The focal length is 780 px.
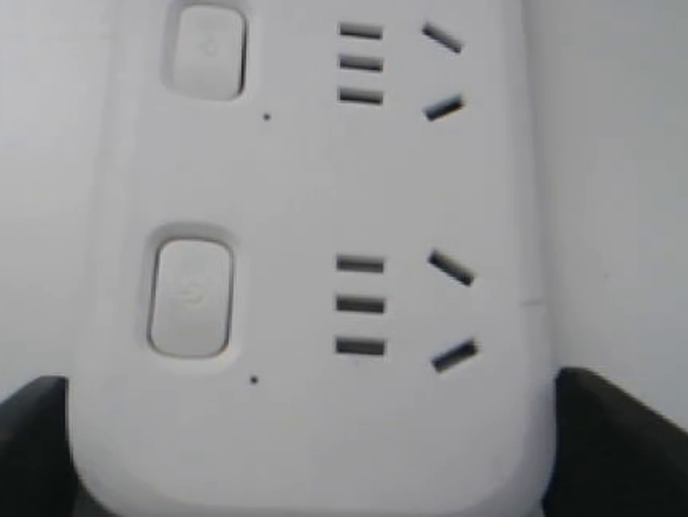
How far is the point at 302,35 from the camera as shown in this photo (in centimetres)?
13.0

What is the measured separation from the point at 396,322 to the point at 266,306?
0.020 metres

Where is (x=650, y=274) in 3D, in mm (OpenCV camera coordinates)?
(61, 3, 162)

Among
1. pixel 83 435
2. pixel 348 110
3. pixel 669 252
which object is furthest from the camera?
pixel 669 252

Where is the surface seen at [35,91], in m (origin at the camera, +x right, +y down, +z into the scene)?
(-0.059, -0.032, 0.148)

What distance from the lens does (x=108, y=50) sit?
0.154m

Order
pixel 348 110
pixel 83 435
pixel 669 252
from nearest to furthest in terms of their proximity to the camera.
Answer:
pixel 83 435 < pixel 348 110 < pixel 669 252

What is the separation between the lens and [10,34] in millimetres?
151

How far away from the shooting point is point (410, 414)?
0.370 ft

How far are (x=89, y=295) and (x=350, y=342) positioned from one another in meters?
0.039

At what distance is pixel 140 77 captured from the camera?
123 millimetres

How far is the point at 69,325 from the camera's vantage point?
0.136 meters

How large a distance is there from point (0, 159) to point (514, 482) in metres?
0.105

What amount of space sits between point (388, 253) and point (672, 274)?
0.239 ft

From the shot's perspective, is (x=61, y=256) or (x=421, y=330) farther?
(x=61, y=256)

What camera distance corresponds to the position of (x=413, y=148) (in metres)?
0.127

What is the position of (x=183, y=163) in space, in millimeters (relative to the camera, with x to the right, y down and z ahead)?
(-25, -15, 119)

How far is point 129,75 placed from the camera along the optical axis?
0.123 metres

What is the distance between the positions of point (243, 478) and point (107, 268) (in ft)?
0.118

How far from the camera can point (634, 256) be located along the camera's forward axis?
0.162 m

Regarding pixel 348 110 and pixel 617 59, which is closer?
pixel 348 110

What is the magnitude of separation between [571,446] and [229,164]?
0.065 metres
